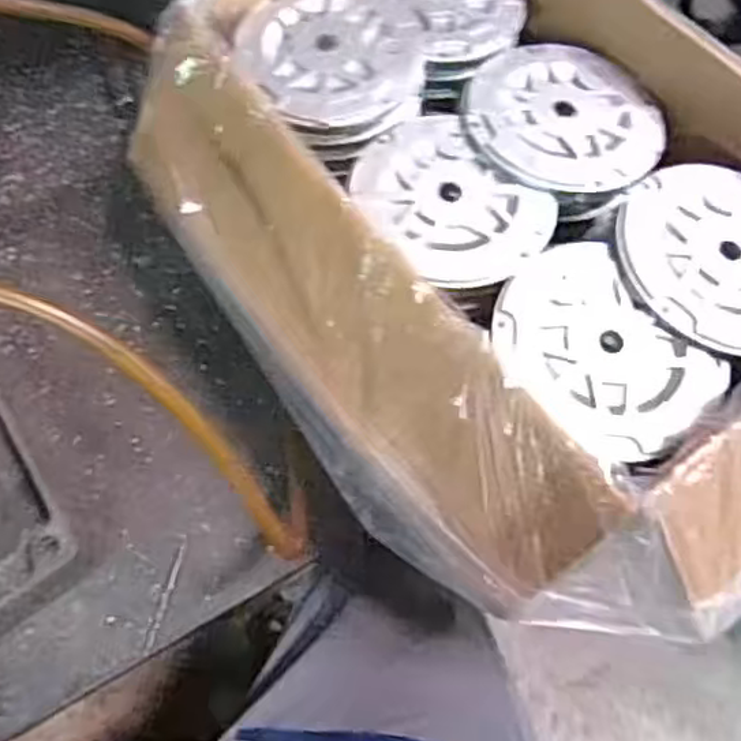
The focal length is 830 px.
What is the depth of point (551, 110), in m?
0.590
